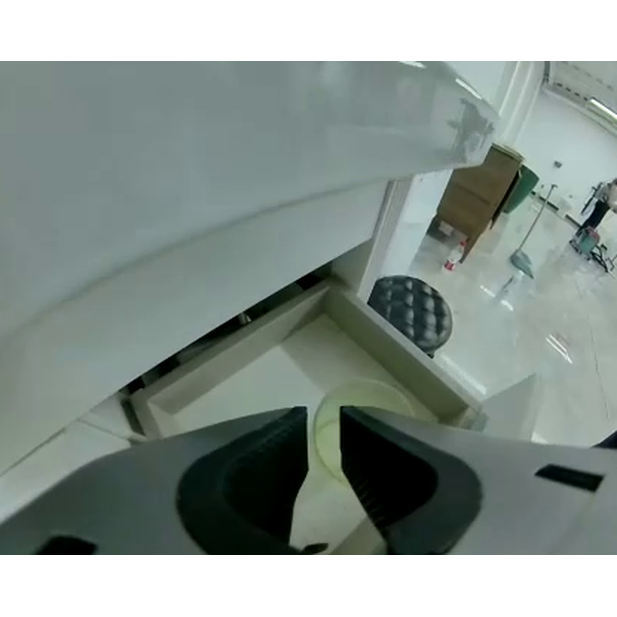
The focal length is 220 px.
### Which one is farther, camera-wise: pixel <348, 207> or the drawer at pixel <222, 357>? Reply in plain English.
Of pixel <348, 207> and the drawer at pixel <222, 357>, the one farther from the camera is the drawer at pixel <222, 357>.

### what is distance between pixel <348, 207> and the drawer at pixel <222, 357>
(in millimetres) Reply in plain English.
The actual distance between pixel <348, 207> and the drawer at pixel <222, 357> is close to 167 millimetres.

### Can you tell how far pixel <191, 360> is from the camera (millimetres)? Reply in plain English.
The camera sees pixel <191, 360> at a depth of 186 millimetres.

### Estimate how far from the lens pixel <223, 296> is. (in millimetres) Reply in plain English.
From the lens, pixel <223, 296> is about 124 millimetres away.

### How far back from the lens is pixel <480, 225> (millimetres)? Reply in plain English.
In this image, the depth of pixel <480, 225> is roughly 1054 millimetres.

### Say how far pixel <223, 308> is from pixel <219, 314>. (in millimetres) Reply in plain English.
In the real scene, pixel <223, 308> and pixel <219, 314> are separated by 5 millimetres, point to point.

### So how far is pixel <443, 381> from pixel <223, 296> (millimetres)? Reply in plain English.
Taking depth into account, pixel <443, 381> and pixel <223, 296> are 212 millimetres apart.

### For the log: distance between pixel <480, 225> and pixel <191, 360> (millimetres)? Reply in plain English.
Straight-line distance, pixel <480, 225> to pixel <191, 360>: 1506 millimetres.

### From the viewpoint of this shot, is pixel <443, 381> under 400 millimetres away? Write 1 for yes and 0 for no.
1

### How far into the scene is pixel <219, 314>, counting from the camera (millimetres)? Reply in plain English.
In this image, the depth of pixel <219, 314> is roughly 130 millimetres.

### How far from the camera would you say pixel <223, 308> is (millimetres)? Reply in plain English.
Measured from the camera, pixel <223, 308> is 130 millimetres away.

